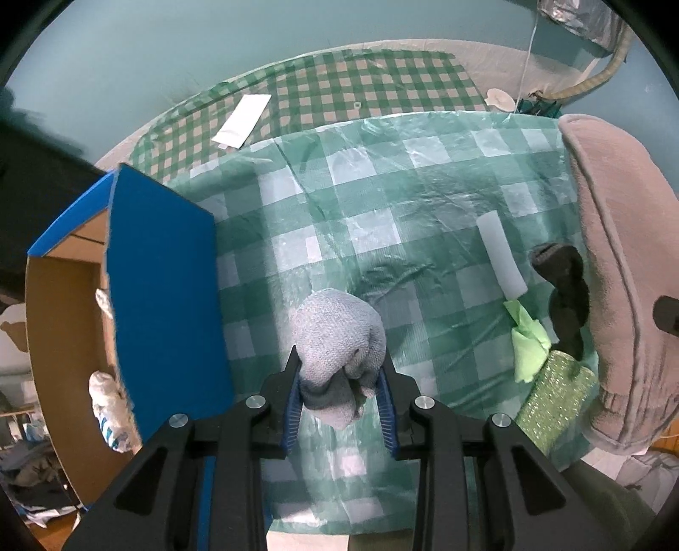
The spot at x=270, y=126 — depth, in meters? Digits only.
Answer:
0.568
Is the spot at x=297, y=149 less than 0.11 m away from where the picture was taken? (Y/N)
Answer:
N
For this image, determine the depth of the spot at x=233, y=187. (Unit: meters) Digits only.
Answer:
0.207
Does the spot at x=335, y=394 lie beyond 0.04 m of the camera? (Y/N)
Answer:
Y
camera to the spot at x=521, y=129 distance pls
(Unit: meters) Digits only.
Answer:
0.182
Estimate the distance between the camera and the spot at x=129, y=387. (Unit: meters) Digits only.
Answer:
0.087
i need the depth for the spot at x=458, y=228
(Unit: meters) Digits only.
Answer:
0.184
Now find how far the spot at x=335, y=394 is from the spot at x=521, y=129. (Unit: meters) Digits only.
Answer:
0.291
